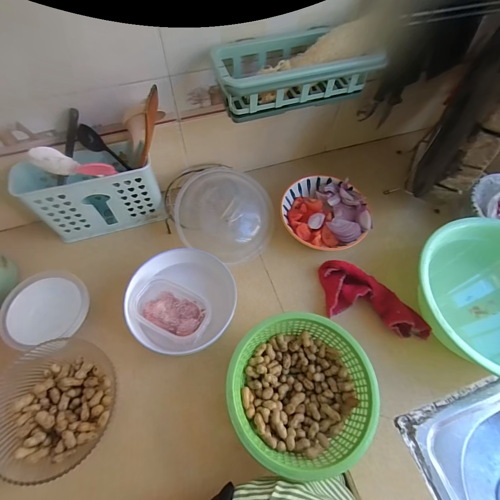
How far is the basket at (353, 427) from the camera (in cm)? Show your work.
Edge pixels: (302, 312), (303, 482)
Actual size ≈ 24.8 cm
Apparent size = √((303 − 302)² + (482 − 312)²) = 170 px
Focal length ≈ 300 px
Depth = focal length × actual size / apparent size = 300 × 24.8 / 170 = 43.8 cm
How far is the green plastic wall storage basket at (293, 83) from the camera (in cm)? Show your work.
Edge pixels: (221, 92), (386, 55)
Actual size ≈ 26.0 cm
Apparent size = √((386 − 221)² + (92 − 55)²) = 169 px
Depth = focal length × actual size / apparent size = 300 × 26.0 / 169 = 46.2 cm
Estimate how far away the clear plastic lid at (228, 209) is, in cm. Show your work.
Edge pixels: (173, 215), (273, 215)
Actual size ≈ 18.9 cm
Apparent size = 273 − 173 = 100 px
Depth = focal length × actual size / apparent size = 300 × 18.9 / 100 = 56.7 cm
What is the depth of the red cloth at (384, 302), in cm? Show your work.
Edge pixels: (324, 300), (430, 328)
Actual size ≈ 19.1 cm
Apparent size = √((430 − 324)² + (328 − 300)²) = 110 px
Depth = focal length × actual size / apparent size = 300 × 19.1 / 110 = 52.1 cm
